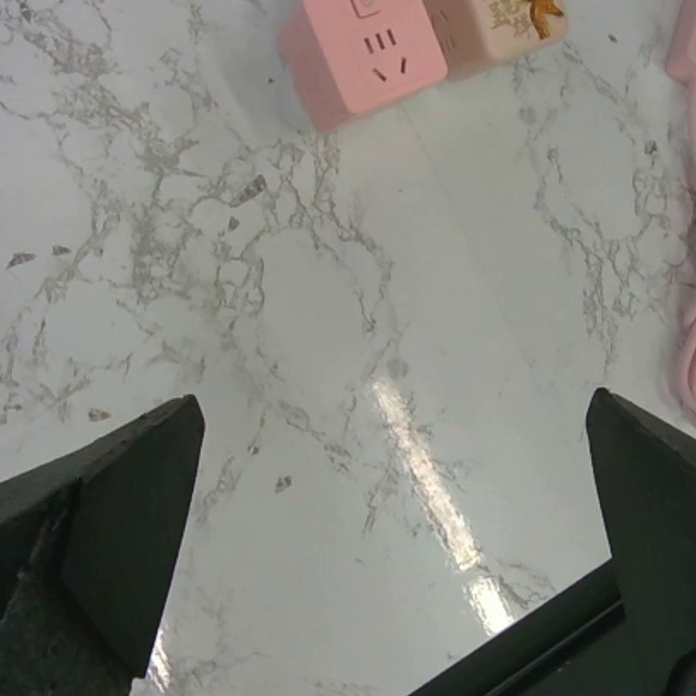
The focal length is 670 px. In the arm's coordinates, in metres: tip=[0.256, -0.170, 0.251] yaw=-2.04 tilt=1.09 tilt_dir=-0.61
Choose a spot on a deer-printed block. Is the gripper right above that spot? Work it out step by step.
Deer-printed block: pixel (496, 9)
Going straight down, the gripper lands at: (286, 440)
Offset right in the picture ≈ 0.090 m
Offset up in the picture ≈ 0.217 m
Picture right, in the arm's axes = (cos(yaw), sin(yaw)) = (cos(-2.04), sin(-2.04)) = (-0.452, -0.892)
Picture up, in the arm's axes = (-sin(yaw), cos(yaw)) = (0.892, -0.452)
Move = offset right × picture right + offset up × picture up = 0.090 × (-0.452, -0.892) + 0.217 × (0.892, -0.452) = (0.153, -0.178) m
New position = tip + move = (0.256, -0.170) + (0.153, -0.178) = (0.409, -0.348) m
Length of the move = √(0.153² + (-0.178)²) = 0.235 m
Lined up (within 0.02 m)? 0.235 ≥ 0.02, so no
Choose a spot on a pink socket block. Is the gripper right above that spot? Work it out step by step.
Pink socket block: pixel (359, 43)
Going straight down, the gripper lands at: (286, 440)
Offset right in the picture ≈ 0.018 m
Offset up in the picture ≈ 0.184 m
Picture right, in the arm's axes = (cos(yaw), sin(yaw)) = (cos(-2.04), sin(-2.04)) = (-0.452, -0.892)
Picture up, in the arm's axes = (-sin(yaw), cos(yaw)) = (0.892, -0.452)
Move = offset right × picture right + offset up × picture up = 0.018 × (-0.452, -0.892) + 0.184 × (0.892, -0.452) = (0.156, -0.099) m
New position = tip + move = (0.256, -0.170) + (0.156, -0.099) = (0.412, -0.269) m
Length of the move = √(0.156² + (-0.099)²) = 0.185 m
Lined up (within 0.02 m)? 0.185 ≥ 0.02, so no
